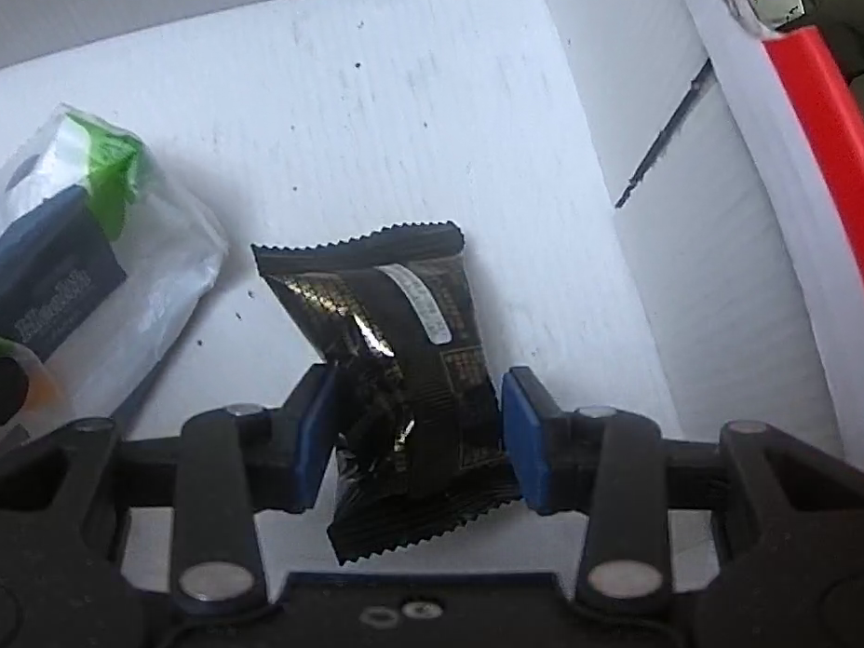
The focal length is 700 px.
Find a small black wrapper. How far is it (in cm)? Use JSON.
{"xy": [384, 304], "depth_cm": 14.2}
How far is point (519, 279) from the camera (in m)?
0.197
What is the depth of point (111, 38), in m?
0.226
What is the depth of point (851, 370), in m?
0.095
